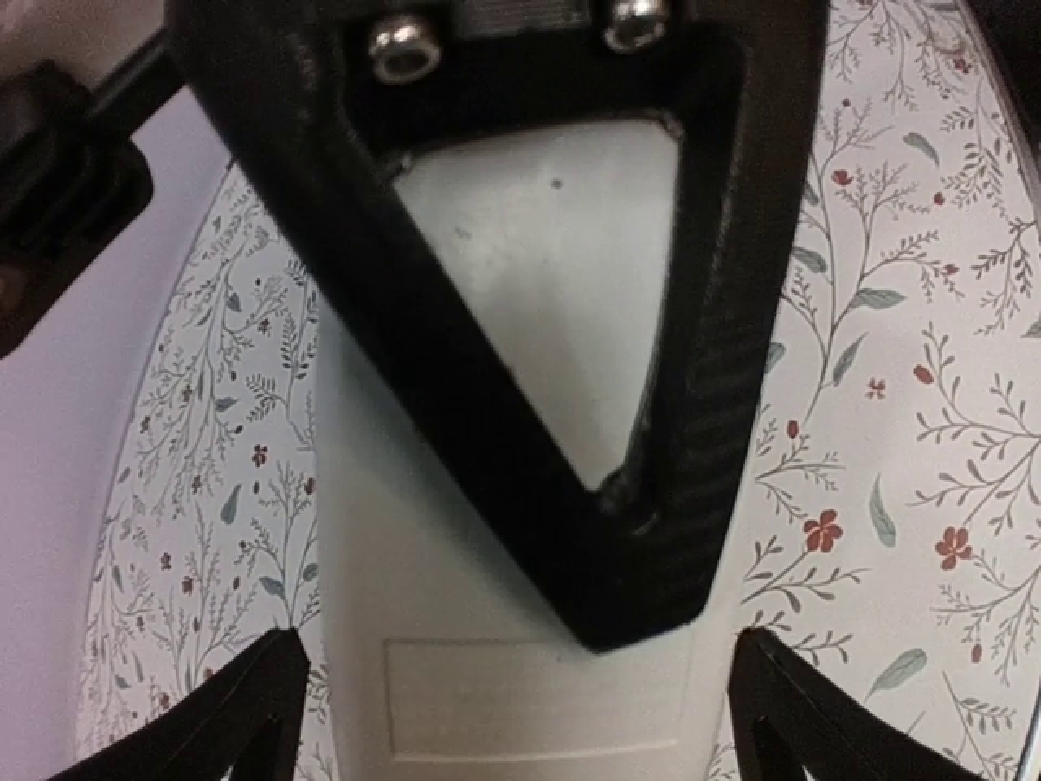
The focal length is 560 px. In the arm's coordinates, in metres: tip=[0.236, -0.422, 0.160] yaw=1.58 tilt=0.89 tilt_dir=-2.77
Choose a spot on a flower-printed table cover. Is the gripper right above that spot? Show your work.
Flower-printed table cover: pixel (890, 503)
Going straight down, the gripper lands at: (517, 669)
Error right in the picture ≈ 0.109 m
Error up in the picture ≈ 0.040 m
Picture right, in the arm's axes = (cos(yaw), sin(yaw)) = (cos(1.58), sin(1.58)) = (-0.009, 1.000)
Picture up, in the arm's axes = (-sin(yaw), cos(yaw)) = (-1.000, -0.009)
Move = error right × picture right + error up × picture up = 0.109 × (-0.009, 1.000) + 0.040 × (-1.000, -0.009) = (-0.041, 0.109) m
Target = tip + move = (0.236, -0.422) + (-0.041, 0.109) = (0.195, -0.313) m
Length of the move = √((-0.041)² + 0.109²) = 0.116 m
Lined up (within 0.02 m)? 0.116 ≥ 0.02, so no
